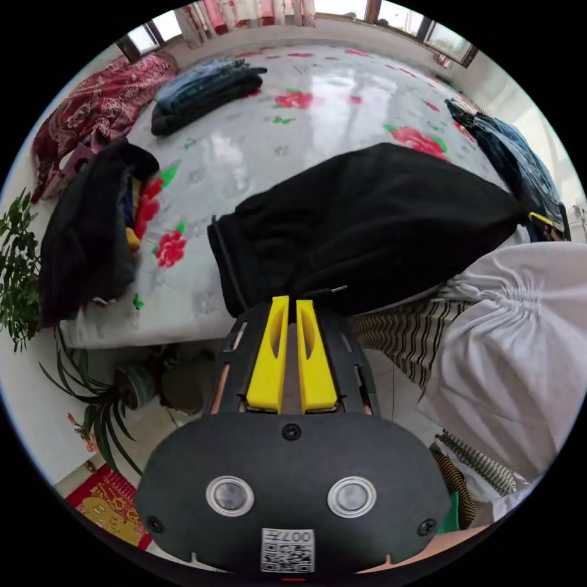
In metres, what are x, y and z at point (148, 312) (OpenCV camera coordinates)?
(-0.388, 0.035, 0.346)

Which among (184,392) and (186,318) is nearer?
(186,318)

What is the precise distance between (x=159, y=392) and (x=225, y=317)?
1311 millimetres

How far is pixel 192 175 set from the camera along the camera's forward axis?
35.8cm

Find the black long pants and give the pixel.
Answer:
(367, 226)

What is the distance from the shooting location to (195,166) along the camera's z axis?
14.12 inches

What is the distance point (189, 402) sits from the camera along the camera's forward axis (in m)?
0.942

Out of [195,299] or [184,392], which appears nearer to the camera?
[195,299]

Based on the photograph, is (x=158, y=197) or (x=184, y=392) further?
(x=184, y=392)

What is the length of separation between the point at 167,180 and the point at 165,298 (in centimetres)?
37.3

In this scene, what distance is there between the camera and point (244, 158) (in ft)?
1.178

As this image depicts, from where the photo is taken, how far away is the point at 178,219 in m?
0.355

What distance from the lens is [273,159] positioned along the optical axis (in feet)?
1.179

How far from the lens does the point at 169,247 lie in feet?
1.158

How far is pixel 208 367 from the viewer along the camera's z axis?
1160mm

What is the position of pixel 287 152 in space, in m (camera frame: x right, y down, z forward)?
(-0.028, -0.394, 0.361)

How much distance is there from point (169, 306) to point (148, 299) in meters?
0.081

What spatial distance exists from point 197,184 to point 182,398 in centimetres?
130.2
